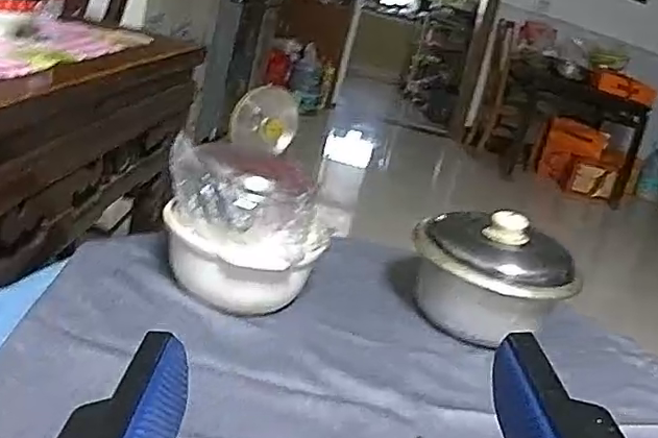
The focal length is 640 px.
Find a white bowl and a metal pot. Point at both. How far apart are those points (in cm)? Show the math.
White bowl: pixel (211, 272), depth ≈ 65.7 cm
Metal pot: pixel (489, 276), depth ≈ 70.6 cm
Difference across the image ≈ 30.5 cm
Depth difference = 70.6 - 65.7 = 4.9 cm
Total distance = √(difference across the image² + depth difference²) = √(30.5² + 4.9²) = 30.9 cm
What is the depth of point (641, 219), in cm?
406.6
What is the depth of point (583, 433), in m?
0.083
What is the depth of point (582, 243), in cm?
323.2
